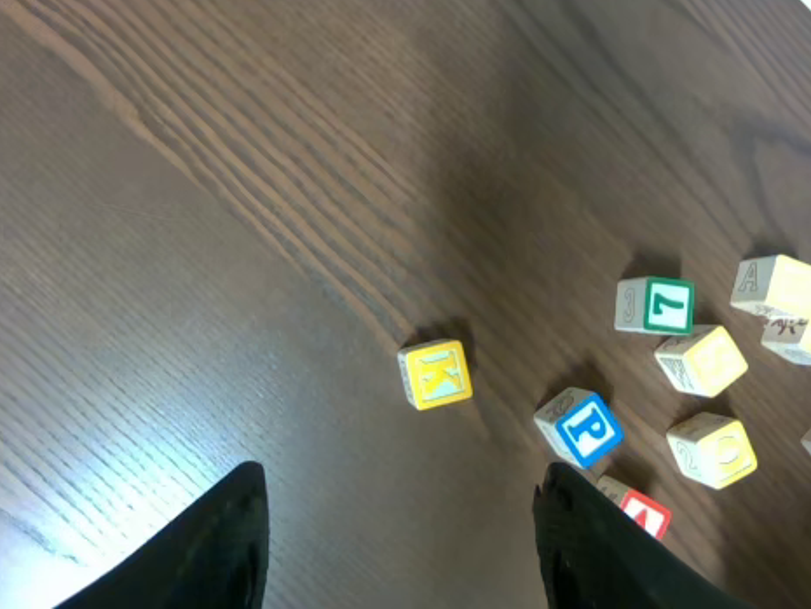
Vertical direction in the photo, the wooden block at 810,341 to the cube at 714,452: down.
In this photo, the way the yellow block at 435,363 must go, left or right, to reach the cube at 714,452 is right.
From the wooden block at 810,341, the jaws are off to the left as seen in the photo.
